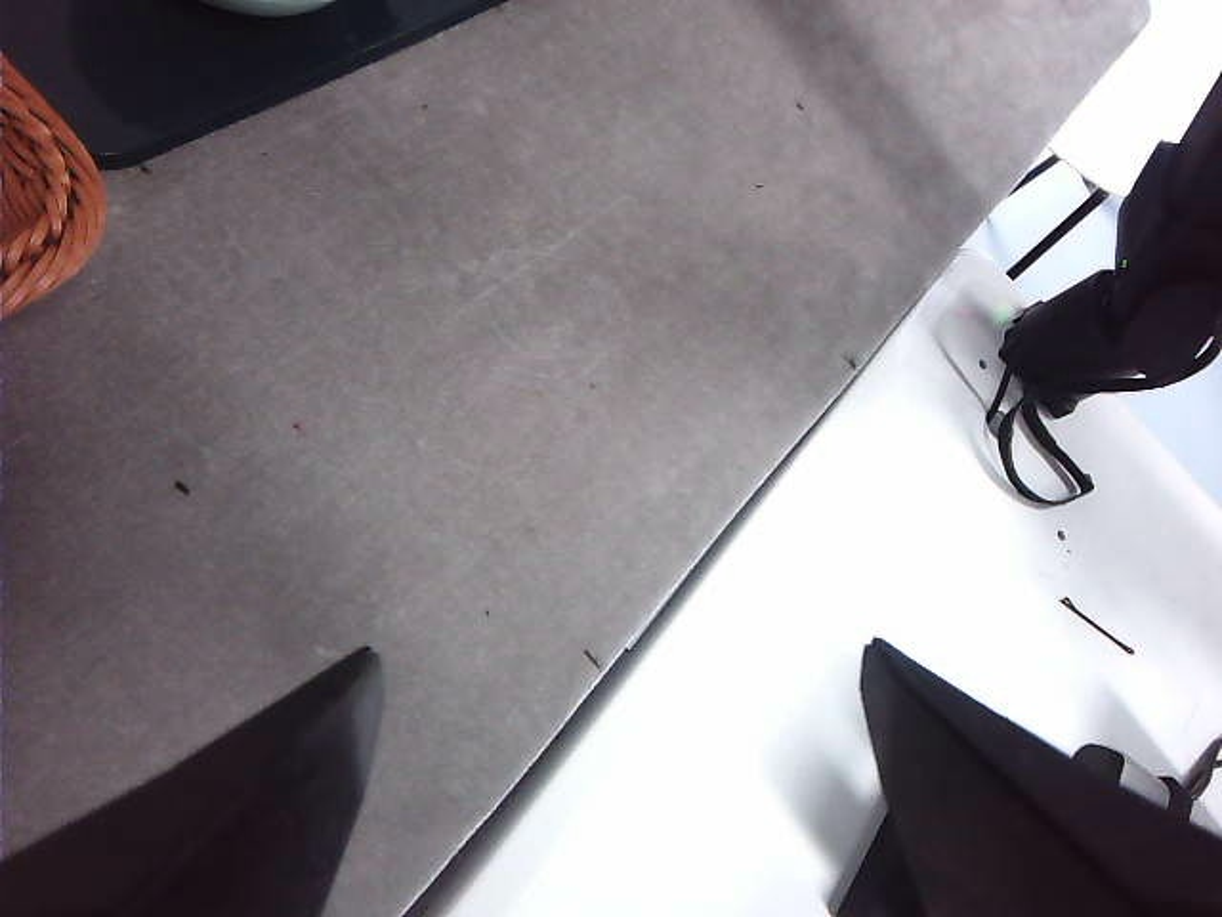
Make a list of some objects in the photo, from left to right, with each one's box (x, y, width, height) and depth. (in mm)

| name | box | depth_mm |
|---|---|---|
| orange wicker basket | [0, 53, 107, 264] | 240 |
| black tray | [0, 0, 500, 168] | 321 |
| black bag | [987, 78, 235, 426] | 409 |

